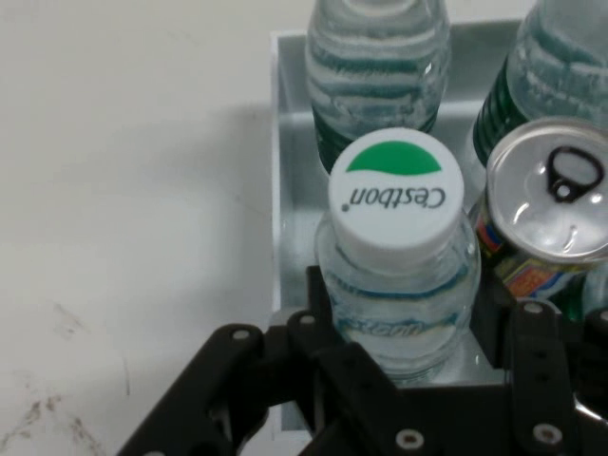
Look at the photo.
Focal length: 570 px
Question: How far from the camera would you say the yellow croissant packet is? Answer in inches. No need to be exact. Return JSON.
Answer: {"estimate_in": null}

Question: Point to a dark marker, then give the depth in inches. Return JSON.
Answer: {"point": null, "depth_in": null}

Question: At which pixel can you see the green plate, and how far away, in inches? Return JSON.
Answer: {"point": null, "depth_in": null}

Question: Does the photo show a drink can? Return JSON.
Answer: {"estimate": true}

